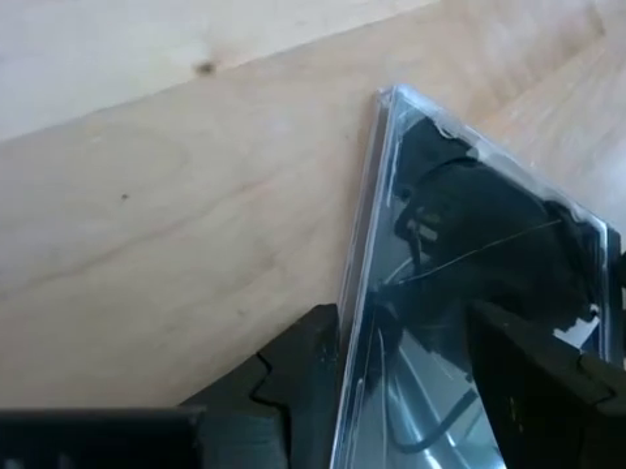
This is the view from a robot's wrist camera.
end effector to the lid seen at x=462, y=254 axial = 2.4 cm
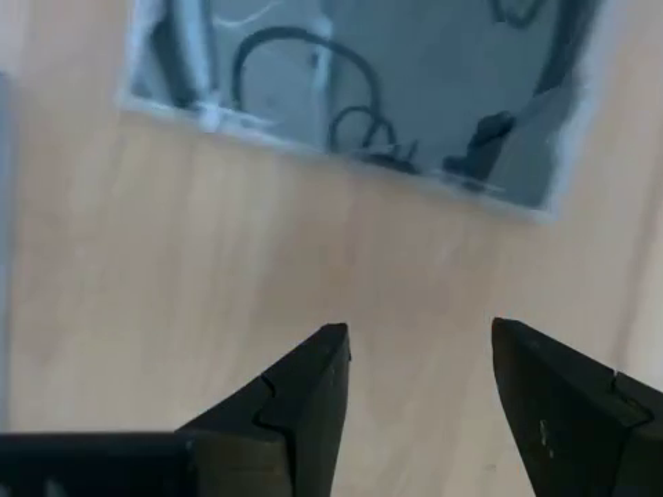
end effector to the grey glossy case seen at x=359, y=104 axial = 3.8 cm
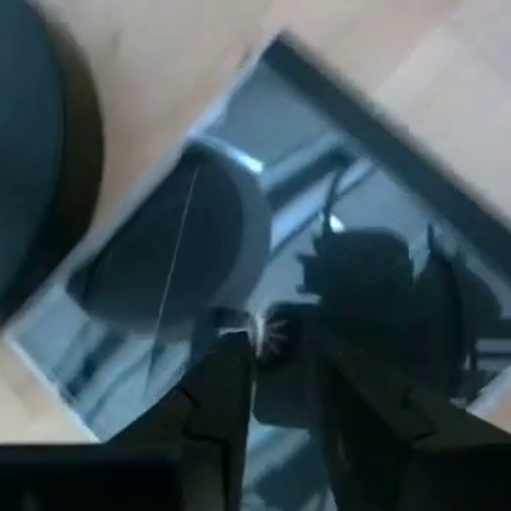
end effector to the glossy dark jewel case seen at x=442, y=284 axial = 2.8 cm
